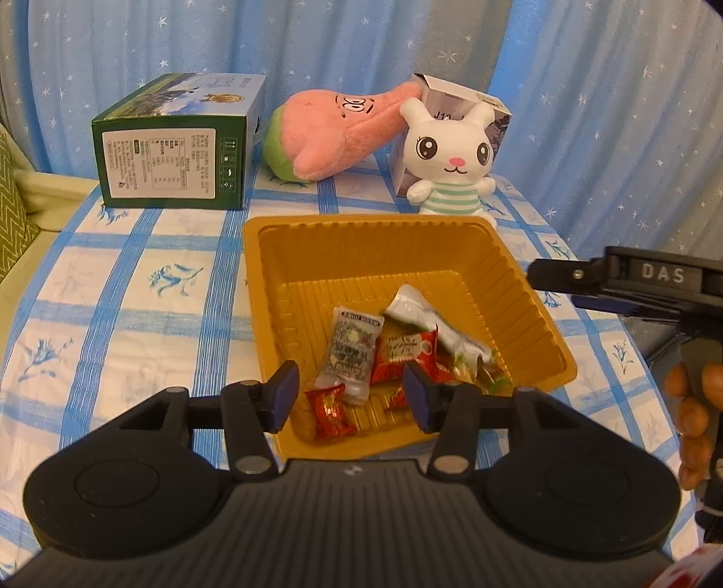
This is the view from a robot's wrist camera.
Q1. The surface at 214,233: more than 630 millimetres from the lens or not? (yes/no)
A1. no

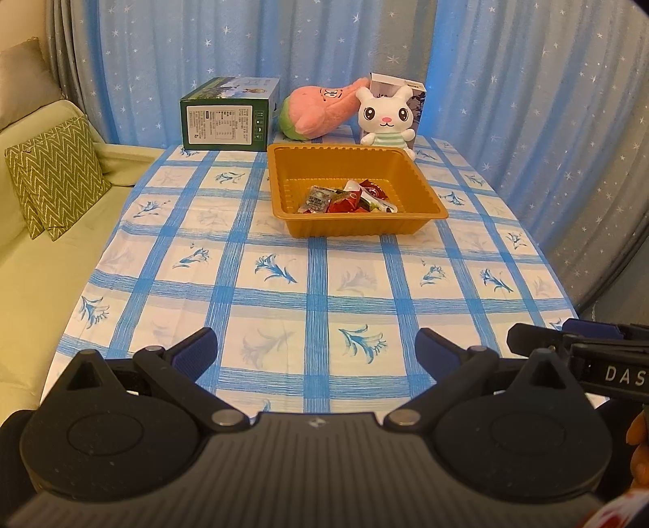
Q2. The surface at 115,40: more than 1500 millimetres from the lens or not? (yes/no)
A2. no

